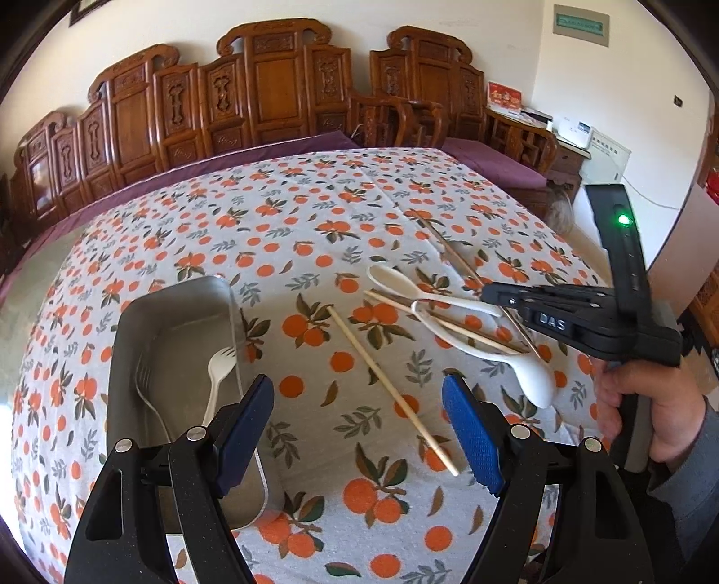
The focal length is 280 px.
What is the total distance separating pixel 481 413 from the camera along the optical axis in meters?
0.086

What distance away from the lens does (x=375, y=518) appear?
0.498 ft

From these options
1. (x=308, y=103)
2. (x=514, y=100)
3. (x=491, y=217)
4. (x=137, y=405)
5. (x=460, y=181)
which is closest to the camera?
(x=137, y=405)

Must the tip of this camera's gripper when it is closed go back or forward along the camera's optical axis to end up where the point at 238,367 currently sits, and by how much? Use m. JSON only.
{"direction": "forward", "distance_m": 0.042}

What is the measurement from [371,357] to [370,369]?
13 mm

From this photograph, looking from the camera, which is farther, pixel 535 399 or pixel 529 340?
pixel 529 340

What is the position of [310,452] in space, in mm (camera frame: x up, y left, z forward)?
(-110, 36, 184)

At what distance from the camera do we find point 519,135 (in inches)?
40.80

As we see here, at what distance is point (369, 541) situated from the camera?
13.9cm

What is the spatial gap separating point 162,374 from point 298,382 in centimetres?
13.8

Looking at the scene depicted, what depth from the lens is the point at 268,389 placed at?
0.111 m

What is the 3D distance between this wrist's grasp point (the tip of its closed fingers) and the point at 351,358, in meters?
0.111

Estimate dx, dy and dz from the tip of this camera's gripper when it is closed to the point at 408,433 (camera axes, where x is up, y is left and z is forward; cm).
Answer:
(-6.5, -3.9, 6.7)

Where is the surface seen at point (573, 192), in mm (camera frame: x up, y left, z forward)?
(729, -1377, 1269)

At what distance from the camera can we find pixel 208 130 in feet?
2.974

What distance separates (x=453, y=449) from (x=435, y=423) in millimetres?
27

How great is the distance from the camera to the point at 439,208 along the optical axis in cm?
43.3

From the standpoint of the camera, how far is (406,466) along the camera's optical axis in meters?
0.179

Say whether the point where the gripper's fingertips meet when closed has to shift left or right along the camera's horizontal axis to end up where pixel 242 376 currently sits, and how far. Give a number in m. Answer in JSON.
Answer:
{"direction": "left", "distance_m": 0.080}

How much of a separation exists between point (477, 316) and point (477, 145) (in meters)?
1.313

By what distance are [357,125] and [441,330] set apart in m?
1.124

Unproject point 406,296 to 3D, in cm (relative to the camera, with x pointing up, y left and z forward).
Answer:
(1.0, -5.0, 28.5)

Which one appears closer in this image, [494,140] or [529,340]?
[529,340]

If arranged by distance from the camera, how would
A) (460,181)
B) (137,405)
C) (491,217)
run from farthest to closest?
(460,181) > (491,217) > (137,405)

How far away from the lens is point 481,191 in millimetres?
506

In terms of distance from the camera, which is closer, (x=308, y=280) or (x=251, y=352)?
(x=251, y=352)

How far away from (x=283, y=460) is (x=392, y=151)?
0.708m
